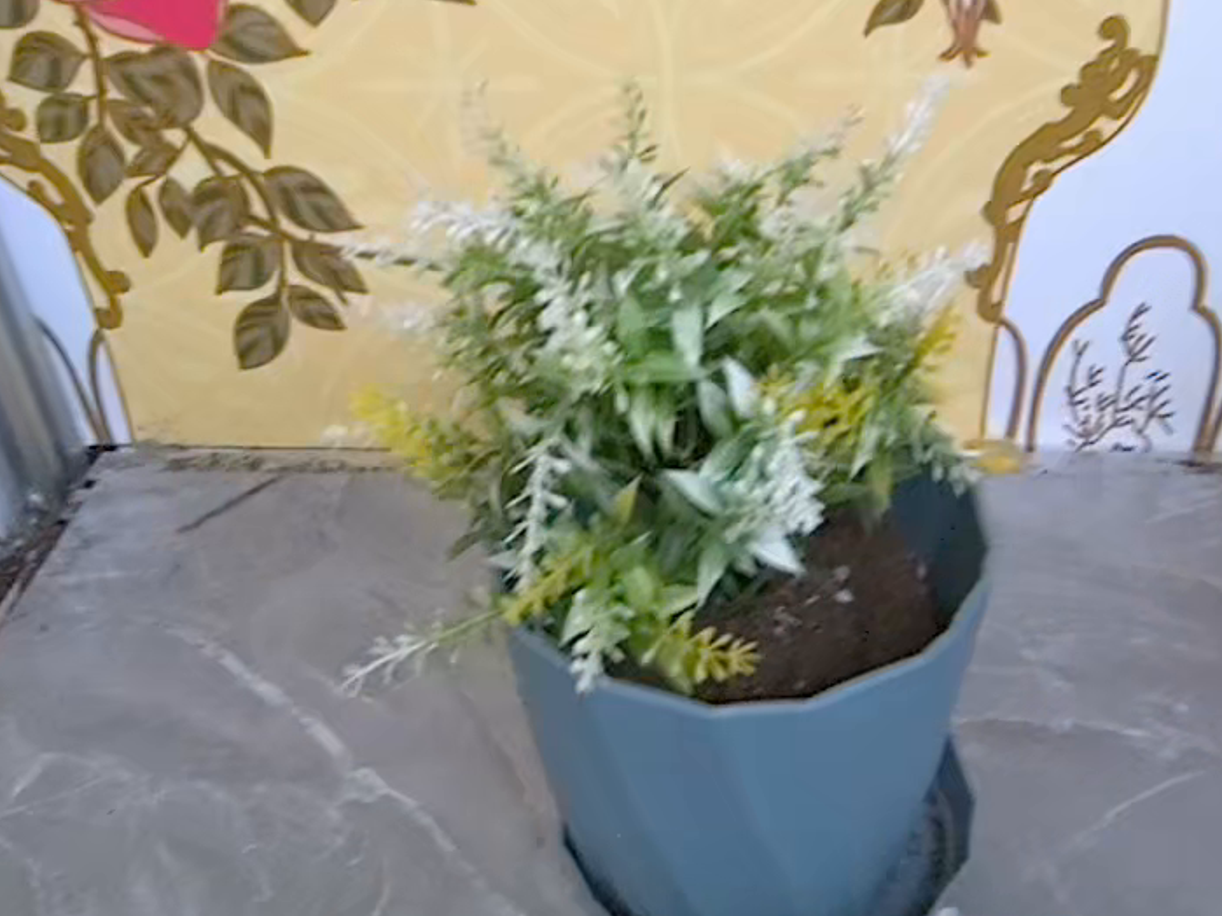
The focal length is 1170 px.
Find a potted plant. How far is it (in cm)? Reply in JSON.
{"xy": [680, 437], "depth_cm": 26.1}
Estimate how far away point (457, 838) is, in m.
0.39
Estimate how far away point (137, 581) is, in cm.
49.7
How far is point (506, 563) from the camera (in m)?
0.28
